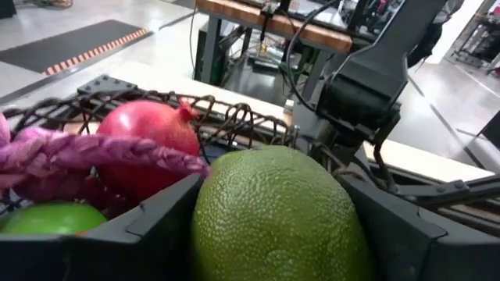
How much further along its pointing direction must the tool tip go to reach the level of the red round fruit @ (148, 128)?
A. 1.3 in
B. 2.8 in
B
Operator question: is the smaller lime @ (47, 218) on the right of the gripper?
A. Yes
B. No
B
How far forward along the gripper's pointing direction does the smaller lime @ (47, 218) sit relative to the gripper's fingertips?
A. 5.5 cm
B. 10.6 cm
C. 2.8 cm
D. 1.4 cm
C
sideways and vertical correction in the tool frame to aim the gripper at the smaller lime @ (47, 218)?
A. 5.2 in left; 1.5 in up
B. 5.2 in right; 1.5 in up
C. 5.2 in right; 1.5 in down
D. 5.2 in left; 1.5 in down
D
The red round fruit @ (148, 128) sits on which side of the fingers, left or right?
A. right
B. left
B
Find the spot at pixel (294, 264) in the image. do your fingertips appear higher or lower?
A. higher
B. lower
A
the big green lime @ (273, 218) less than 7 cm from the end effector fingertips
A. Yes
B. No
A
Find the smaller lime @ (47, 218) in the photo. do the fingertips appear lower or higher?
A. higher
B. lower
A
